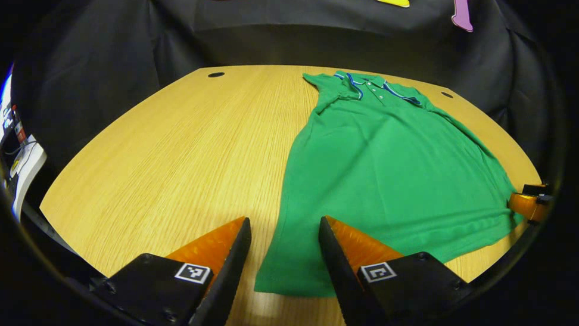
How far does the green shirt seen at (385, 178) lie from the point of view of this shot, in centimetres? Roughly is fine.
About 20 centimetres
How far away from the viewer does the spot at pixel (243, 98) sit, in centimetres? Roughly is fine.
About 36 centimetres
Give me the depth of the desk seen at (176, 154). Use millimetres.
About 223 millimetres
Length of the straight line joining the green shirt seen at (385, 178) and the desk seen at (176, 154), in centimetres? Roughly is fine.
About 26 centimetres
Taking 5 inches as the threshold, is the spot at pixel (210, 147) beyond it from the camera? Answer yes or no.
Yes
